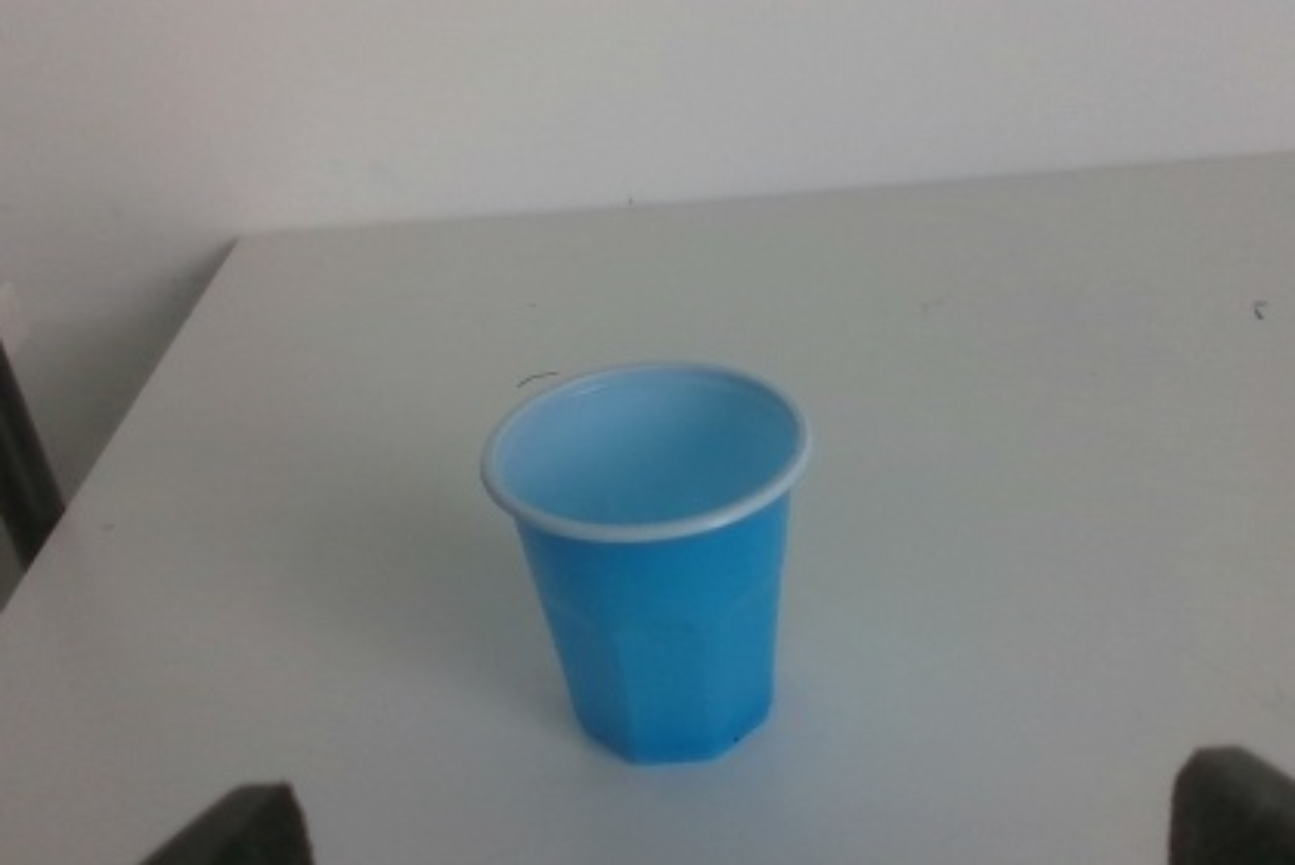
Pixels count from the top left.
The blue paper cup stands 0.073 m high.
